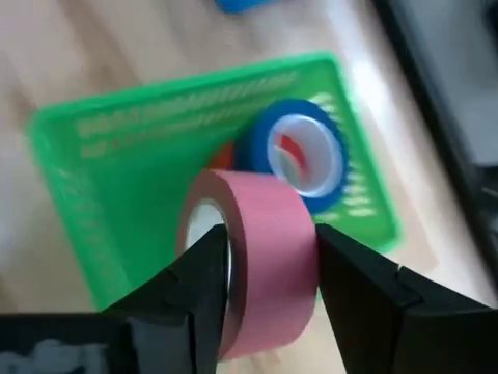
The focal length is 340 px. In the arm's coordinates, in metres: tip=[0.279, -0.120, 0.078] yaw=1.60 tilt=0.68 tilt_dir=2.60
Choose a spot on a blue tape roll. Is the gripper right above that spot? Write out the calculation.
Blue tape roll: at (296, 151)
Going straight down, the gripper lands at: (279, 242)
Error right in the picture: about 0.036 m
Error up in the picture: about 0.048 m
Picture right, in the arm's axes = (cos(yaw), sin(yaw)) = (cos(1.60), sin(1.60)) = (-0.029, 1.000)
Picture up, in the arm's axes = (-sin(yaw), cos(yaw)) = (-1.000, -0.029)
Move = error right * picture right + error up * picture up = 0.036 * (-0.029, 1.000) + 0.048 * (-1.000, -0.029) = (-0.049, 0.035) m
Target = tip + move = (0.279, -0.120) + (-0.049, 0.035) = (0.230, -0.085) m
Length of the move = sqrt((-0.049)^2 + 0.035^2) = 0.060 m
Lined up (within 0.02 m)? 0.060 >= 0.02, so no
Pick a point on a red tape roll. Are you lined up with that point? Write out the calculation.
Red tape roll: at (265, 261)
Going straight down, the gripper lands at: (279, 242)
Error right in the picture: about -0.012 m
Error up in the picture: about -0.006 m
Picture right, in the arm's axes = (cos(yaw), sin(yaw)) = (cos(1.60), sin(1.60)) = (-0.029, 1.000)
Picture up, in the arm's axes = (-sin(yaw), cos(yaw)) = (-1.000, -0.029)
Move = error right * picture right + error up * picture up = -0.012 * (-0.029, 1.000) + (-0.006) * (-1.000, -0.029) = (0.006, -0.012) m
Target = tip + move = (0.279, -0.120) + (0.006, -0.012) = (0.285, -0.132) m
Length of the move = sqrt(0.006^2 + (-0.012)^2) = 0.013 m
Lined up (within 0.02 m)? 0.013 < 0.02, so yes
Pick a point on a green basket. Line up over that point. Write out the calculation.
Green basket: at (105, 156)
Going straight down, the gripper lands at: (279, 242)
Error right in the picture: about -0.055 m
Error up in the picture: about 0.045 m
Picture right, in the arm's axes = (cos(yaw), sin(yaw)) = (cos(1.60), sin(1.60)) = (-0.029, 1.000)
Picture up, in the arm's axes = (-sin(yaw), cos(yaw)) = (-1.000, -0.029)
Move = error right * picture right + error up * picture up = -0.055 * (-0.029, 1.000) + 0.045 * (-1.000, -0.029) = (-0.043, -0.056) m
Target = tip + move = (0.279, -0.120) + (-0.043, -0.056) = (0.236, -0.176) m
Length of the move = sqrt((-0.043)^2 + (-0.056)^2) = 0.071 m
Lined up before the move (within 0.02 m)? 0.071 >= 0.02, so no
